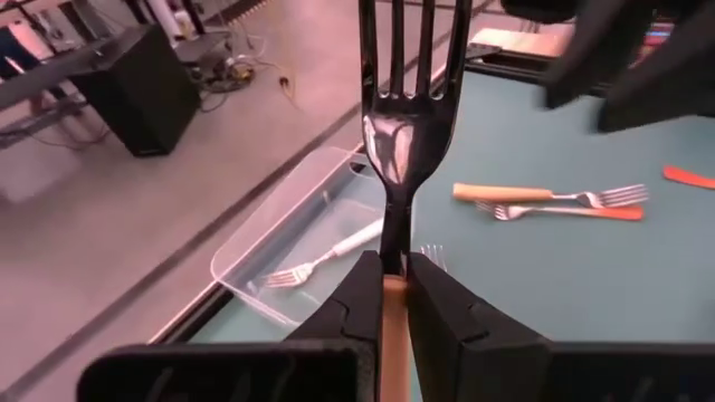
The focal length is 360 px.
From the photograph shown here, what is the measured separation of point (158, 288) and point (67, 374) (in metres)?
0.41

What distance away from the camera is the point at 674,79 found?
9.9cm

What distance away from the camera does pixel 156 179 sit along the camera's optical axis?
2047 millimetres

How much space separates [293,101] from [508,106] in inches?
79.18

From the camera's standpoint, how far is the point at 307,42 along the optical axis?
9.607 ft

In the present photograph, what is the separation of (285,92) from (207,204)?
1032 mm

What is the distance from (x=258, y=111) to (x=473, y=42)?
192.4 centimetres

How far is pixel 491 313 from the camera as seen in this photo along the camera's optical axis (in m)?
0.07

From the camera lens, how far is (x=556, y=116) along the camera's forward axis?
1.644 ft

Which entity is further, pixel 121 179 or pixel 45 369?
pixel 121 179

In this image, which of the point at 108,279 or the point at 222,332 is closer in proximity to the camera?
the point at 222,332

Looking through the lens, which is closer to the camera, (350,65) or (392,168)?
(392,168)

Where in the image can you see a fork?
(393, 123)

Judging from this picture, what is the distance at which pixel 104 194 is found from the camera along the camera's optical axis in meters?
2.04

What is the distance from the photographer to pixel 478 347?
0.05 meters

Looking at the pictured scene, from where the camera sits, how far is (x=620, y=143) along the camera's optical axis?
1.468 ft

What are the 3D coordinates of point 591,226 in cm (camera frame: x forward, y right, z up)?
(38.0, 24.4, -2.3)

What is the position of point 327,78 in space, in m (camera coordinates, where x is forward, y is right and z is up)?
(2.482, -0.225, 0.862)
